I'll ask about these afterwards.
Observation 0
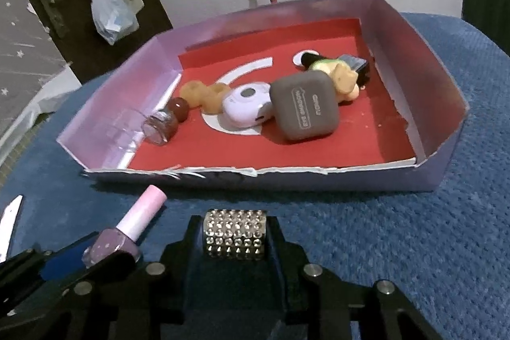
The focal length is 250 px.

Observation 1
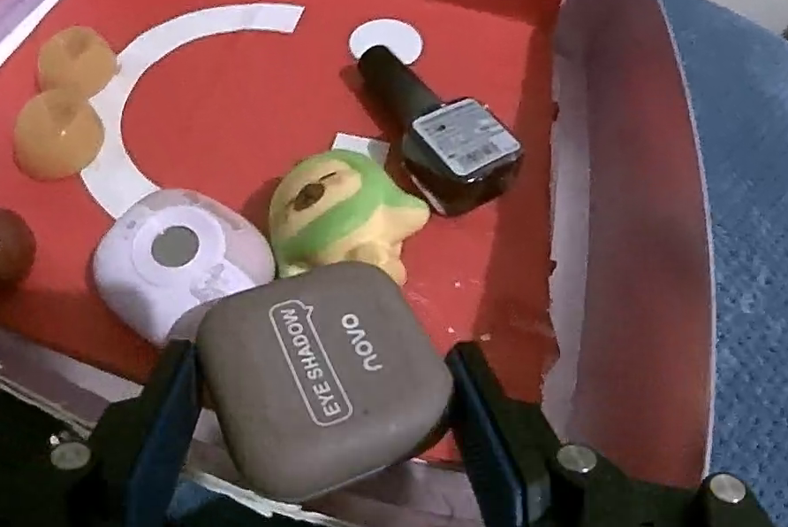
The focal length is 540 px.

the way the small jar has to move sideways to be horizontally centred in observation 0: right.
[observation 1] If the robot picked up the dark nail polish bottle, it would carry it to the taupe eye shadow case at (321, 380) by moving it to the left in the frame.
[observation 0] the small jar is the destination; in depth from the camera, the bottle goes farther
